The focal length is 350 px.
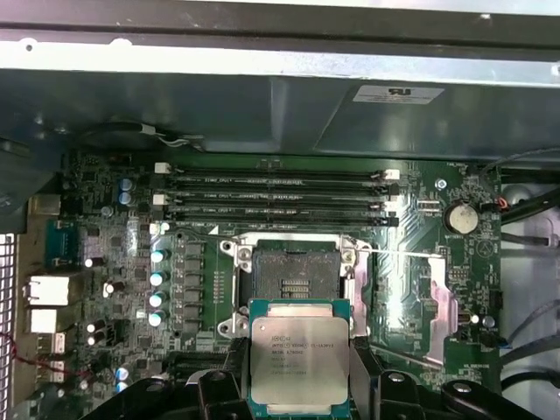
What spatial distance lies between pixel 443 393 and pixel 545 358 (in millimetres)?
212

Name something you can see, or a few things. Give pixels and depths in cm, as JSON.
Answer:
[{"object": "metal load plate", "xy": [441, 297], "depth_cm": 18.4}, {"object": "cpu", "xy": [299, 357], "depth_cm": 15.1}, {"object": "coin battery", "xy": [461, 217], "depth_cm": 23.4}]

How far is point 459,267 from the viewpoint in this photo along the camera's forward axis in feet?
0.785

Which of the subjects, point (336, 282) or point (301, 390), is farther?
point (336, 282)

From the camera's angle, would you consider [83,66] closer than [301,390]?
Yes

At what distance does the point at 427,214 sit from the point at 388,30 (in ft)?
0.577

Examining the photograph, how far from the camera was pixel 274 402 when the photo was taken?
151 mm

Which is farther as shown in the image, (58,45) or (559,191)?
(559,191)

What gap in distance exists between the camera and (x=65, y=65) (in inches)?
3.40

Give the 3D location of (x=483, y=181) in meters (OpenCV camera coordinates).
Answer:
(0.143, -0.023, 0.240)

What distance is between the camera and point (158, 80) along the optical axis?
12.6 cm

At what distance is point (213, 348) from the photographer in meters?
0.233

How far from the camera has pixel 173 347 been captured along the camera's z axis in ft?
0.763

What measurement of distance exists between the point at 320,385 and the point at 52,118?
0.568 feet

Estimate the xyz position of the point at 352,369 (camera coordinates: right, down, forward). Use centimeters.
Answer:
(3.1, 6.5, 14.4)

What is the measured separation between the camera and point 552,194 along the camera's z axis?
0.248m

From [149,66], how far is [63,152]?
13.9 centimetres

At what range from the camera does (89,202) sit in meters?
0.234
